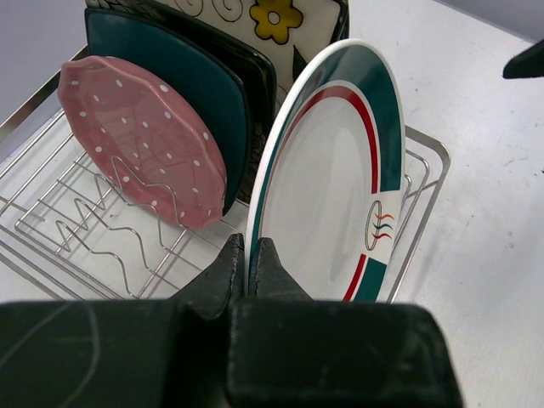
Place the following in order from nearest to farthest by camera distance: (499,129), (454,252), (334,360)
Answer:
1. (334,360)
2. (454,252)
3. (499,129)

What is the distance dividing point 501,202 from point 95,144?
19.81 inches

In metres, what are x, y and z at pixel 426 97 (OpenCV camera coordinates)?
(0.238, -0.163, 0.490)

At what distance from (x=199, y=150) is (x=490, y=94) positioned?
0.468 metres

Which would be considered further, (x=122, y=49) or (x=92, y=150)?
(x=92, y=150)

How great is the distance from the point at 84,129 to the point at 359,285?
31.6cm

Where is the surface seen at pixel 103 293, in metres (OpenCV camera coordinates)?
(-0.185, 0.099, 0.377)

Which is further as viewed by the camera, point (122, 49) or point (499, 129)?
point (499, 129)

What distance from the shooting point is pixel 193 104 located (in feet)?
0.964

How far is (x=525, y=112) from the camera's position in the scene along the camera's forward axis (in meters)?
0.484

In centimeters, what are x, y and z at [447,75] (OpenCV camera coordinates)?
(27.9, -20.2, 50.6)

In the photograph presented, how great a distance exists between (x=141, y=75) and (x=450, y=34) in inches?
20.52

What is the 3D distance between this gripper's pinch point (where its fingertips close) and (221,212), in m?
0.183

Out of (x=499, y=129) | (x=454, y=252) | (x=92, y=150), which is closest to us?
(x=92, y=150)

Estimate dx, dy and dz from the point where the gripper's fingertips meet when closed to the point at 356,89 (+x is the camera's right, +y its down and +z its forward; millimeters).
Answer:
(61, -89, 56)

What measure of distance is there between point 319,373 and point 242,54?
24.7 cm

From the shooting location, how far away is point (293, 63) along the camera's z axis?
298 mm

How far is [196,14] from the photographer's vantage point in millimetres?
315

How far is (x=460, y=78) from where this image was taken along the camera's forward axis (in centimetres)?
50.4

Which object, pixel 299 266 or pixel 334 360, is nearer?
pixel 334 360

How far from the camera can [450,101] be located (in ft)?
1.602

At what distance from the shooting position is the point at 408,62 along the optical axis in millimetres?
513

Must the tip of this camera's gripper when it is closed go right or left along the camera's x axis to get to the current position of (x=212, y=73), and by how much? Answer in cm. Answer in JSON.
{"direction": "left", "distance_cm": 3.6}

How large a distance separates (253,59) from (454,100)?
0.385 metres

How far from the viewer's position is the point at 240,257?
0.376ft

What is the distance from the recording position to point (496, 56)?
522 millimetres

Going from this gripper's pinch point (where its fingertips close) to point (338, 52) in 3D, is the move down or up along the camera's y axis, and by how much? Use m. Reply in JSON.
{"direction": "up", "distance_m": 0.090}
